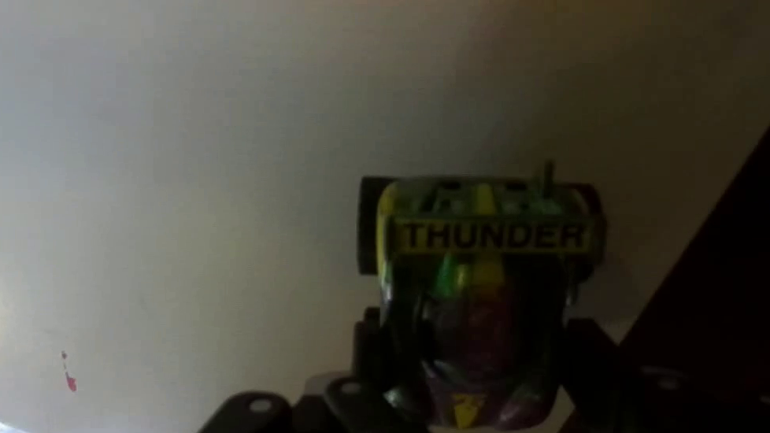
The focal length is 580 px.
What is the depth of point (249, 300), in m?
0.229
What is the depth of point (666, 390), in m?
0.122
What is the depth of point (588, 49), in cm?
18.1
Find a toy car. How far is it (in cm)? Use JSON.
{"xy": [478, 245], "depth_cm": 14.3}
